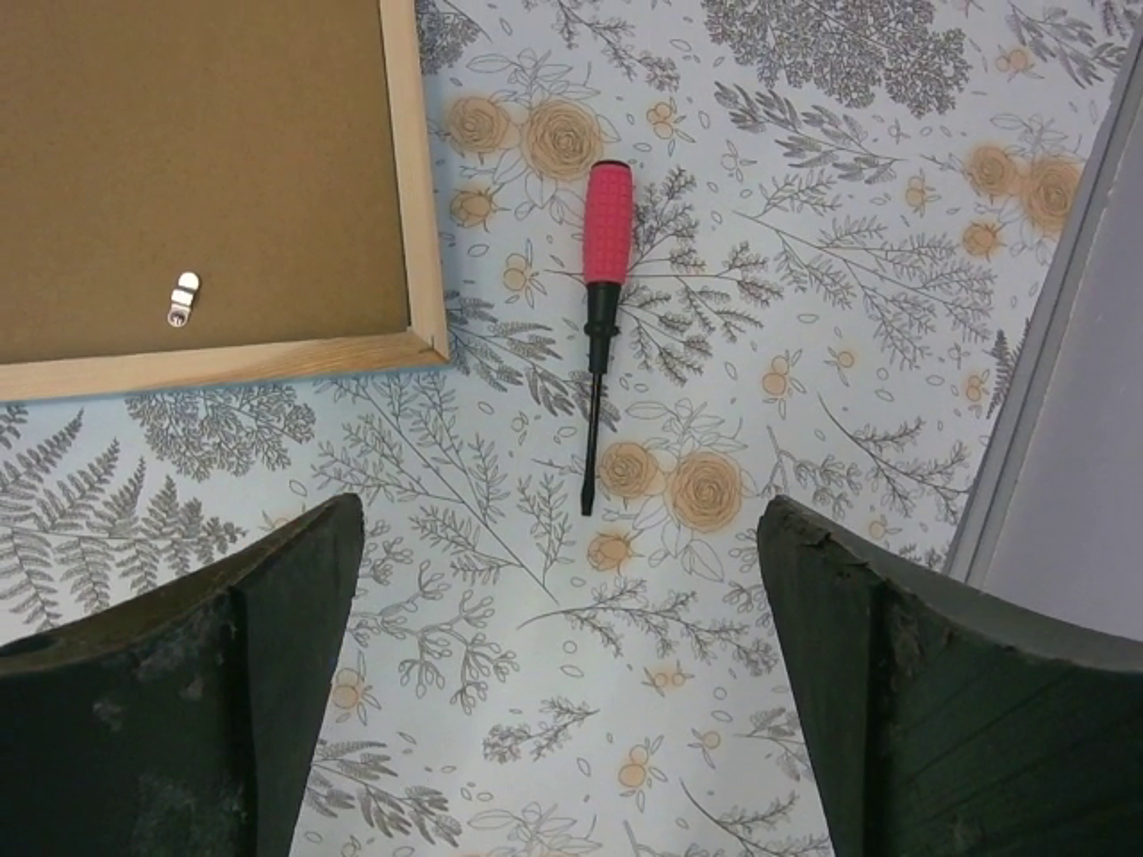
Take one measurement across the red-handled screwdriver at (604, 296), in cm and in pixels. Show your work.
Physical span: about 16.0 cm
Opposite edges: (592, 510), (612, 160)
Span in pixels = sqrt((612 - 592)^2 + (510 - 160)^2) = 351 px
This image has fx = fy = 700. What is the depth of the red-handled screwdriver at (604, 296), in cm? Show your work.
Distance = focal length * physical span / span in pixels = 700 * 16.0 / 351 = 31.9 cm
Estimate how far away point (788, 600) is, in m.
0.132
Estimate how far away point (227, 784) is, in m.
0.091
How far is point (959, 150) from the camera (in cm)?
37.8
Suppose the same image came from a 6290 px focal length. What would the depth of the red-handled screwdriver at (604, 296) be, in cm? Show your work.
Distance = focal length * physical span / span in pixels = 6290 * 16.0 / 351 = 286.7 cm
